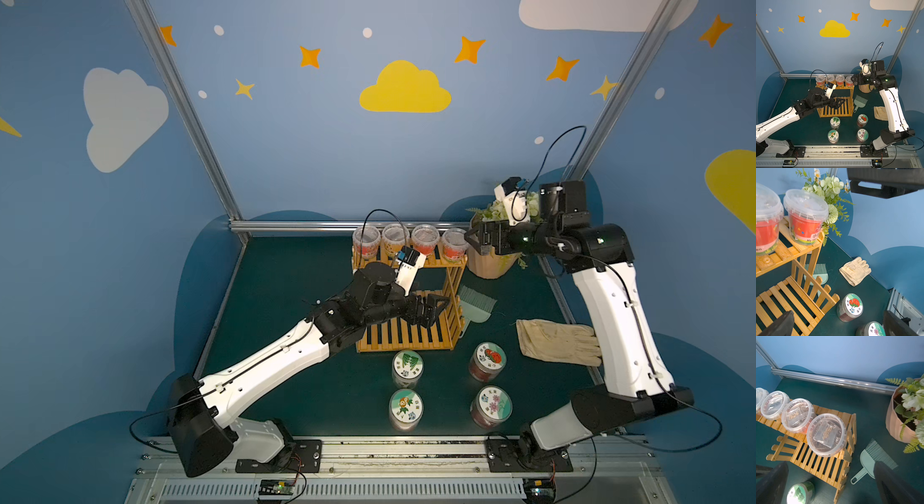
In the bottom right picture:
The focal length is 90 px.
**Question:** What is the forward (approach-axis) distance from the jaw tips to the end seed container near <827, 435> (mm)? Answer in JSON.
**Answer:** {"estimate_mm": 68}

